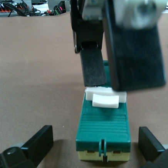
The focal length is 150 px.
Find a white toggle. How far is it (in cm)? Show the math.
Position in the image: (105, 97)
Edges: (92, 100), (118, 102)
Span in pixels = √((118 - 92)² + (102 - 100)²) = 26 px
Actual span ≈ 2.3 cm
Depth = focal length · actual span / span in pixels = 150 · 2.3 / 26 = 13.3 cm
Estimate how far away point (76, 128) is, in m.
0.160
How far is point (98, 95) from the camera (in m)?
0.135
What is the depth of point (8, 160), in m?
0.097
